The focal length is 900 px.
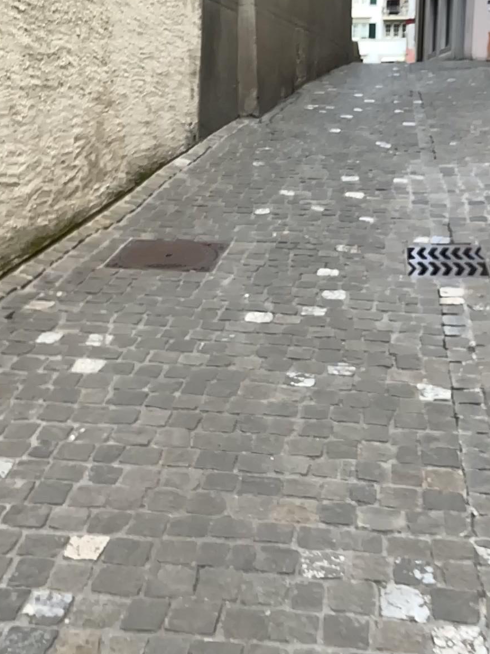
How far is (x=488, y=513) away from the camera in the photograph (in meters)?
2.25

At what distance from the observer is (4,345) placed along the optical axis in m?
3.25

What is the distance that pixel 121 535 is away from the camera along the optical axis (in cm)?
218

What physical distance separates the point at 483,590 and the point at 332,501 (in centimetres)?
47

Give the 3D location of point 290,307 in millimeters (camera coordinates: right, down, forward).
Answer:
(180, -76, 3589)

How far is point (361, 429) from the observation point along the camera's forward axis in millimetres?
2671

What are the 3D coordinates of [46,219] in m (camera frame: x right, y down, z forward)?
(-0.91, -0.50, 4.22)

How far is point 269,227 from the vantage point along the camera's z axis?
15.4 feet

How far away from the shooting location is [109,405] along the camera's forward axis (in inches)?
111

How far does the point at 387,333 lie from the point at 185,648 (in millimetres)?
1768

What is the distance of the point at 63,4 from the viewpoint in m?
4.31

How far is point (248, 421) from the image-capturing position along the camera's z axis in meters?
2.72

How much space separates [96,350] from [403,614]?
1.65 m

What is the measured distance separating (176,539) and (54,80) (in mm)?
2753

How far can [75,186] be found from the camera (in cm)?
455

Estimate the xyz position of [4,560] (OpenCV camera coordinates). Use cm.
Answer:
(-54, 53, 209)
